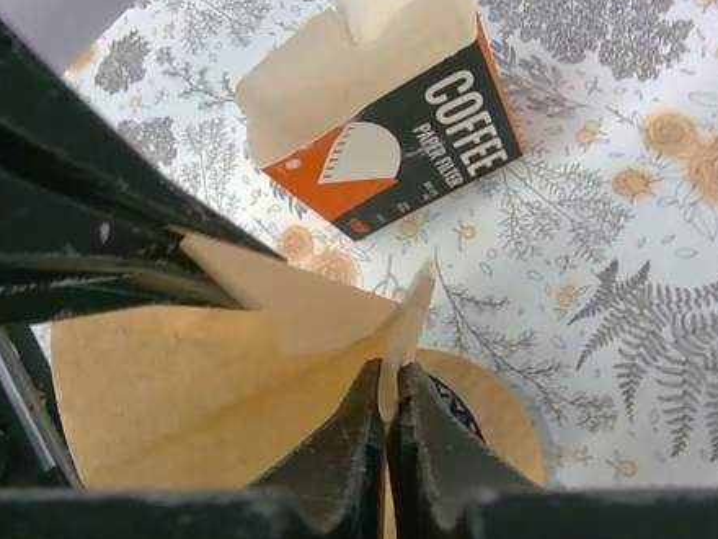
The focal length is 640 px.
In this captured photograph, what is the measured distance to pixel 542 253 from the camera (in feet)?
1.325

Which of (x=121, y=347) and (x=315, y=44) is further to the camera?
(x=315, y=44)

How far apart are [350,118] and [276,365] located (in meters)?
0.203

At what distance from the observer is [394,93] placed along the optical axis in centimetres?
32.9

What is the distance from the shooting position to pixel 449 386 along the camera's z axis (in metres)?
0.296

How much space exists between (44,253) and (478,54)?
0.266 metres

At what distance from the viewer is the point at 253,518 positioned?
34mm

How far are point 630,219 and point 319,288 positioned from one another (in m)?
0.298

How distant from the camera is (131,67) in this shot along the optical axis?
0.591m

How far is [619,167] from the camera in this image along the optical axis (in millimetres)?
399

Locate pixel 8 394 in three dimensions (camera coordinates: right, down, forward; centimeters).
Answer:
(-29.0, 10.4, 54.2)

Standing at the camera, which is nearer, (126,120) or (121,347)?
(121,347)

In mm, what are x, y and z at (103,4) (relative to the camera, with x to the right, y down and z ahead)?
(-245, -255, 641)

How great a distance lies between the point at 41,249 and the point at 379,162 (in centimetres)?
29.0

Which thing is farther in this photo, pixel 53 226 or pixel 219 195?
pixel 219 195

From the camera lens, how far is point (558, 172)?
414mm

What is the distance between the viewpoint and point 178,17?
23.02 inches

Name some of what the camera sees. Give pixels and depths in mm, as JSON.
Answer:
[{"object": "filter", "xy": [191, 381], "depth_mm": 159}]
